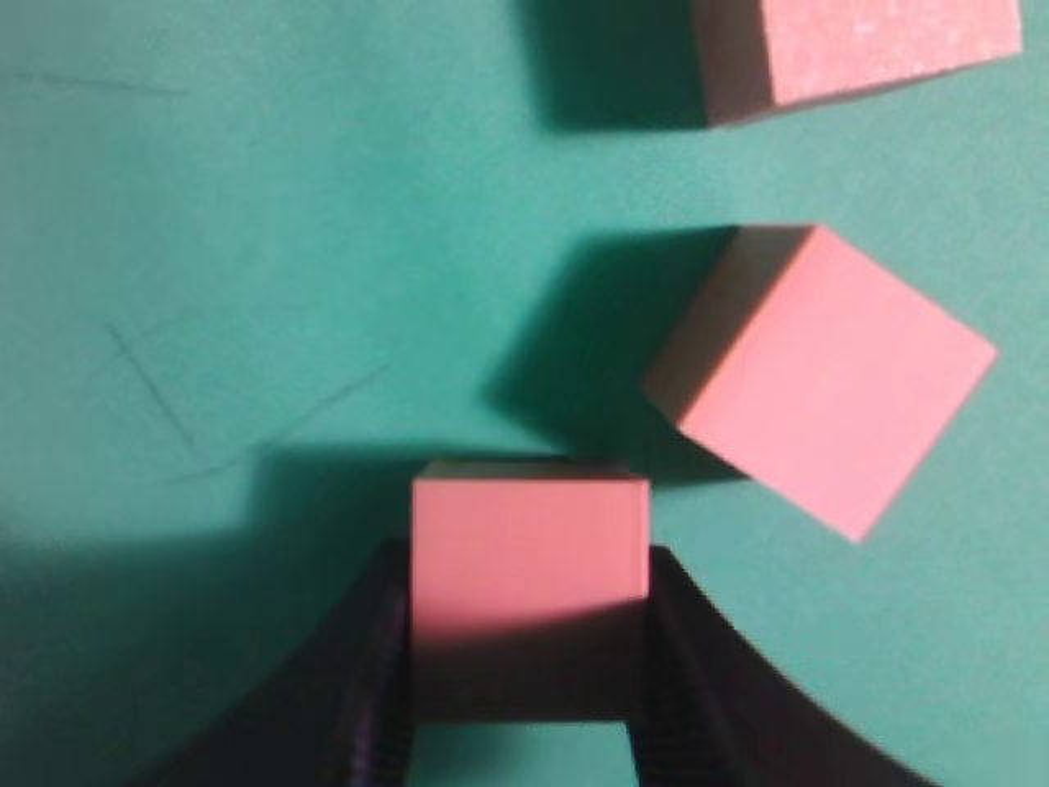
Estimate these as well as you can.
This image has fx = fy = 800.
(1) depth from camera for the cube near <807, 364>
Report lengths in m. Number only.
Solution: 0.100
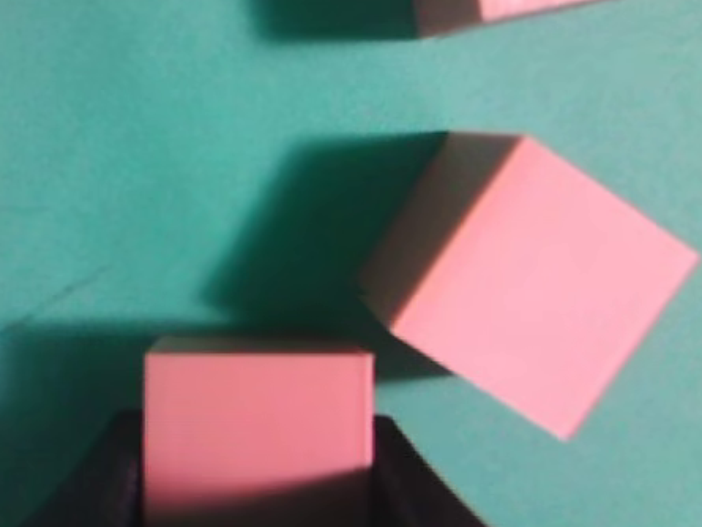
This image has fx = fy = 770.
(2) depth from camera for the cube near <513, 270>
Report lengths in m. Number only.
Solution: 0.099
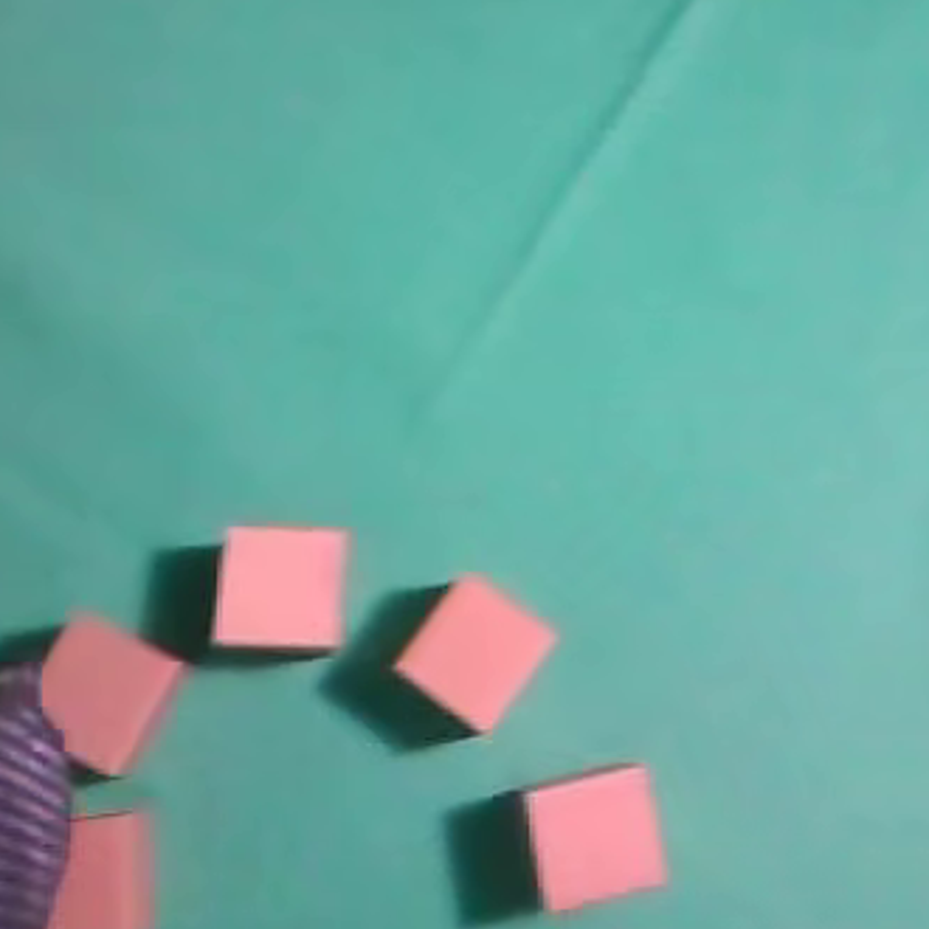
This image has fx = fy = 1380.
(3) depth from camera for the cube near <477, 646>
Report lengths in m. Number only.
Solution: 0.348
